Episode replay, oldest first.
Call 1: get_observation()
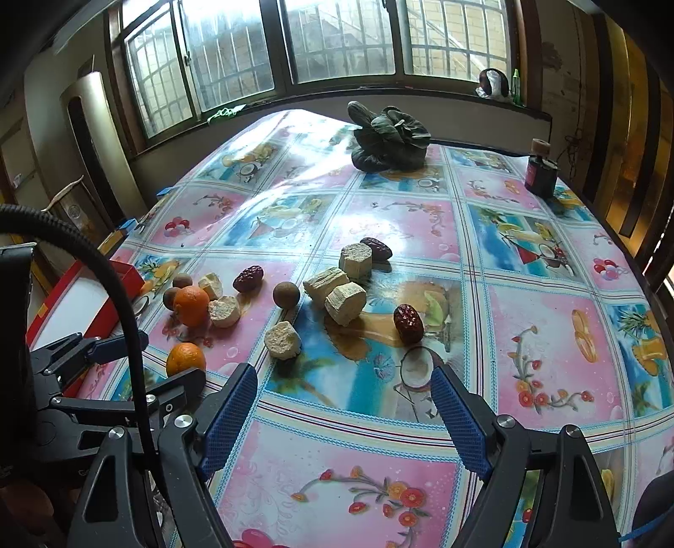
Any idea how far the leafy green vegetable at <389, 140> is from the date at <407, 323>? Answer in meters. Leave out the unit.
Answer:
0.336
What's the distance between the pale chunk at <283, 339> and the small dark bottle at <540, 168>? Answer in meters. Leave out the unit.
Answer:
0.440
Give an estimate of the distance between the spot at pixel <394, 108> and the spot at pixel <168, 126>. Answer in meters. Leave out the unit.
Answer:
1.910
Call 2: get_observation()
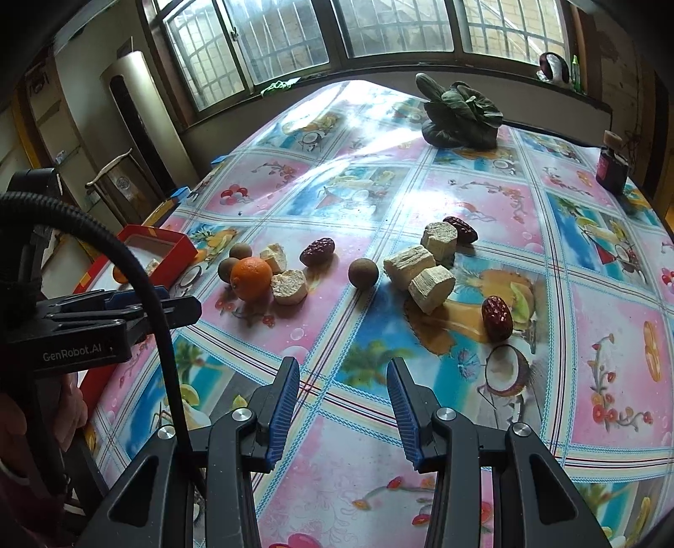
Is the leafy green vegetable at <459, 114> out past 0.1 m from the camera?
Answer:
Yes.
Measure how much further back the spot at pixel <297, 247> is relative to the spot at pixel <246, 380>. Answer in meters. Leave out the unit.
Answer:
0.074
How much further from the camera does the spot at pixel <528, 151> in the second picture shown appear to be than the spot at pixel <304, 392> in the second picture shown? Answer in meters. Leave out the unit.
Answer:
0.140
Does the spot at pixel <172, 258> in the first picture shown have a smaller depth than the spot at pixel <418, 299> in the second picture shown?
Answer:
No.
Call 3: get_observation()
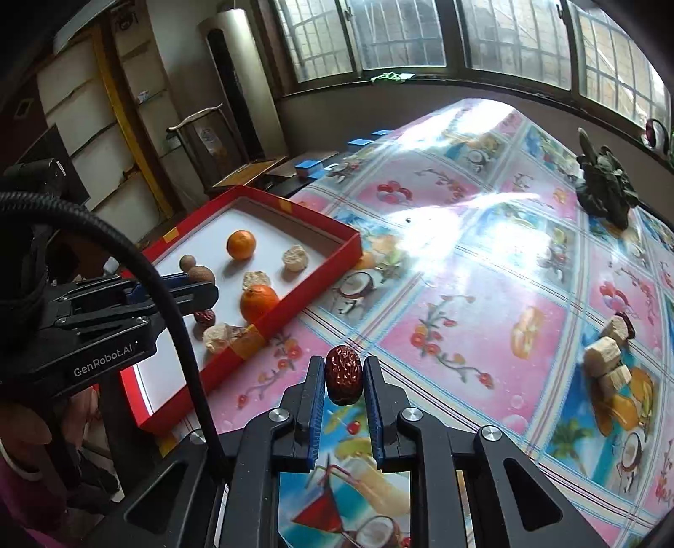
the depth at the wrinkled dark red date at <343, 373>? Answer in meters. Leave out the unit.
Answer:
0.112
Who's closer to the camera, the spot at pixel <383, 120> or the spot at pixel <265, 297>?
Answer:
spot at pixel <265, 297>
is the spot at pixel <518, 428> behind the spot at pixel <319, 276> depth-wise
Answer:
No.
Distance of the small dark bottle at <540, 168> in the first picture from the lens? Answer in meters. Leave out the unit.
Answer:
0.278
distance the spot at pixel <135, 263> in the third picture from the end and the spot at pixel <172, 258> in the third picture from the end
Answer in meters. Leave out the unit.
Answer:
0.088
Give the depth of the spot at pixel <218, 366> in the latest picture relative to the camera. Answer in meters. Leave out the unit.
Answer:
0.179
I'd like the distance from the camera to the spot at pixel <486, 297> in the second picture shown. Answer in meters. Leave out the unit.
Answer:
0.159
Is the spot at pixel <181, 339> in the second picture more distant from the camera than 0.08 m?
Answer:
Yes.
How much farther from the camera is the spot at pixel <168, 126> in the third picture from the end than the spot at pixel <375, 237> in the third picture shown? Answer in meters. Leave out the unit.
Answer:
1.035
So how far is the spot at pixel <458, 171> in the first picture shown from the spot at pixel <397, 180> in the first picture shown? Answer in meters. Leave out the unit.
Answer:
0.120
